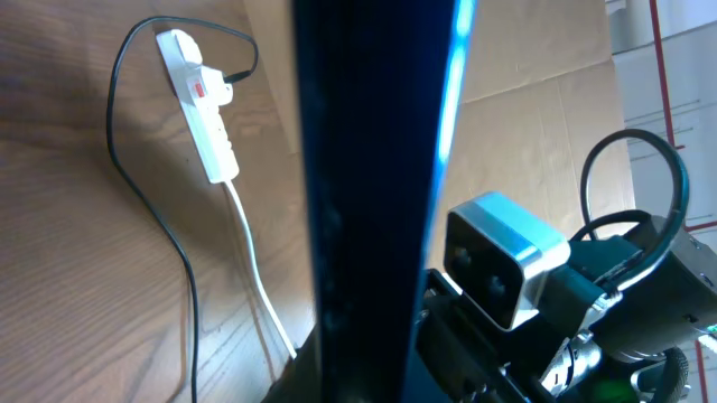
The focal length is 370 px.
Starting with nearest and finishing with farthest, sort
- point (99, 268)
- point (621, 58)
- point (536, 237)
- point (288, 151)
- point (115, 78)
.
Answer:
point (536, 237) < point (99, 268) < point (115, 78) < point (288, 151) < point (621, 58)

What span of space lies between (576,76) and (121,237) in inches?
35.32

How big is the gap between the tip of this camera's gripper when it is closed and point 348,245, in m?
0.054

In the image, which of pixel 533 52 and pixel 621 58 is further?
pixel 621 58

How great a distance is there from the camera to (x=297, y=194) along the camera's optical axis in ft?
2.976

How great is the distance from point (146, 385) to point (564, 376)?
331mm

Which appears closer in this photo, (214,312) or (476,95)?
(214,312)

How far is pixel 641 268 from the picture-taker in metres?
0.164

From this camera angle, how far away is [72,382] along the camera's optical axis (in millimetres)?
258

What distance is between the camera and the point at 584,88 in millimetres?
805

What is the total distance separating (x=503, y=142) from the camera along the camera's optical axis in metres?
0.865

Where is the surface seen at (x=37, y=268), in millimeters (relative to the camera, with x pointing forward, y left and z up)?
(254, 228, -47)

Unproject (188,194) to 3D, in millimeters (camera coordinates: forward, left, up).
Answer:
(455, 217, 10)

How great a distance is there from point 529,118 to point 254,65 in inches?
25.42

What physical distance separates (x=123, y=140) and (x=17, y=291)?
0.587 feet

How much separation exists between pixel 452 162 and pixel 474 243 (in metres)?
0.789

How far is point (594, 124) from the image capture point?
2.694 feet

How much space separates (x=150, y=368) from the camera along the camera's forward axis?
328mm

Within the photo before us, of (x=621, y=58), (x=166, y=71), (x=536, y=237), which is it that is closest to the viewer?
(x=536, y=237)

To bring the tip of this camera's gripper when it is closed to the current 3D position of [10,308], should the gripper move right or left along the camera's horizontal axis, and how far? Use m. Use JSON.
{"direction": "left", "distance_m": 0.225}

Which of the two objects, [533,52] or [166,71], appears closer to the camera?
[166,71]

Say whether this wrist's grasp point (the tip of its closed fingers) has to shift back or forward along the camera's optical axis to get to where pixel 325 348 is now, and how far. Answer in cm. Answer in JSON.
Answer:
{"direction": "back", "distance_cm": 3.8}

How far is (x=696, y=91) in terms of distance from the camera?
268.9cm

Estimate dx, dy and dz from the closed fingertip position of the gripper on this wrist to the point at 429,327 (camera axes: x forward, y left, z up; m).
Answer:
(0.069, -0.032, -0.023)

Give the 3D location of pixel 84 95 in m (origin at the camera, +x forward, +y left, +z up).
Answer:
(0.334, 0.257, 0.099)

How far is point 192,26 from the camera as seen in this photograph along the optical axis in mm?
583

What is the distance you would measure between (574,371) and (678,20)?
3.453 m
